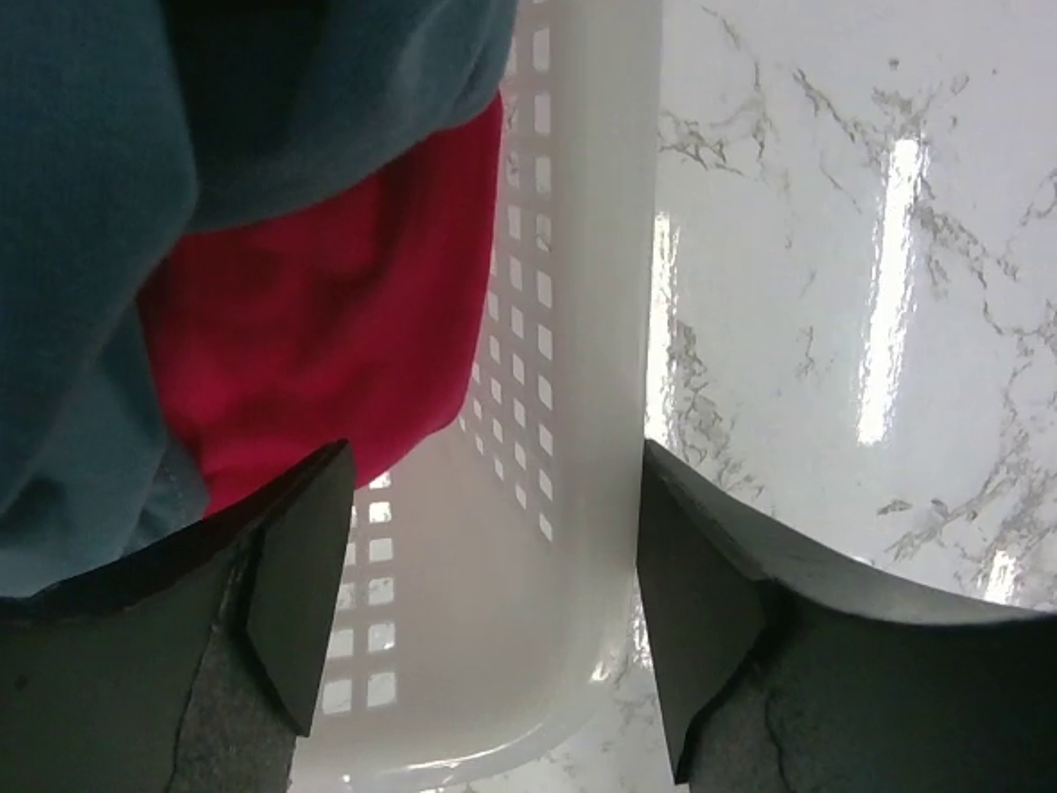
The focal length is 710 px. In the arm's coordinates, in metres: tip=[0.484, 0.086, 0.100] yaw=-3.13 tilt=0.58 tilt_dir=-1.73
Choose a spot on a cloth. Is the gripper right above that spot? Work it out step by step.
Cloth: pixel (313, 327)
Going straight down, the gripper lands at: (458, 340)
Error right in the picture ≈ -0.037 m
Error up in the picture ≈ 0.022 m
Picture right, in the arm's axes = (cos(yaw), sin(yaw)) = (cos(-3.13), sin(-3.13)) = (-1.000, -0.012)
Picture up, in the arm's axes = (-sin(yaw), cos(yaw)) = (0.012, -1.000)
Move = error right * picture right + error up * picture up = -0.037 * (-1.000, -0.012) + 0.022 * (0.012, -1.000) = (0.037, -0.022) m
Goal = tip + move = (0.484, 0.086) + (0.037, -0.022) = (0.521, 0.064) m
Distance to move = sqrt(0.037^2 + (-0.022)^2) = 0.043 m
Lined up (within 0.02 m)? 0.043 >= 0.02, so no
